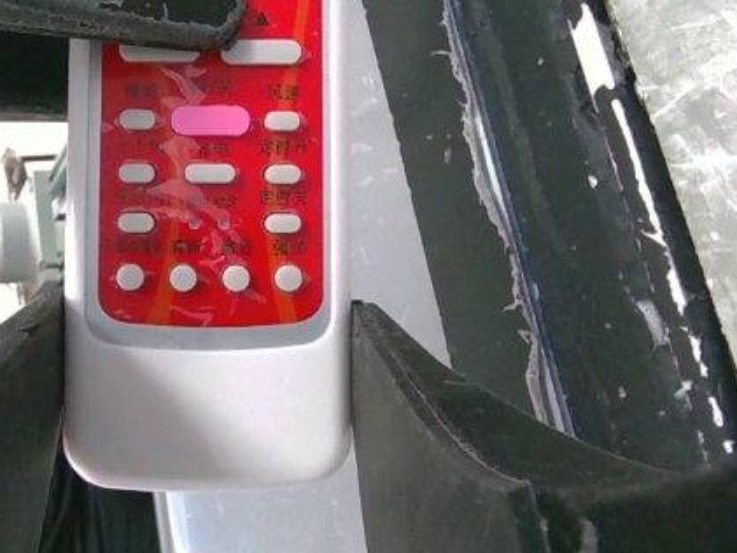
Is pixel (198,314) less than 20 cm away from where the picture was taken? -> yep
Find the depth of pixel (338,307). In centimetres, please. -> 14.1 cm
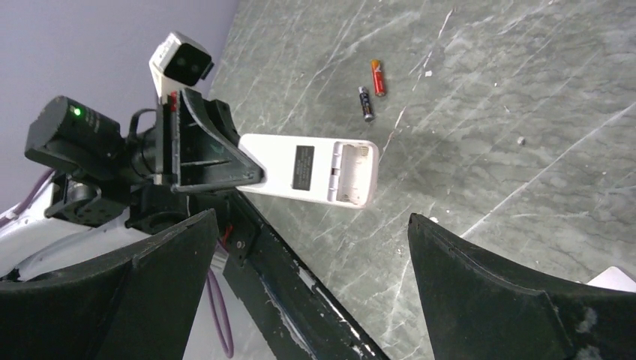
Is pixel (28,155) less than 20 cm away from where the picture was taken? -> nope
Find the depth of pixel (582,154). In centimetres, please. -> 22.1 cm
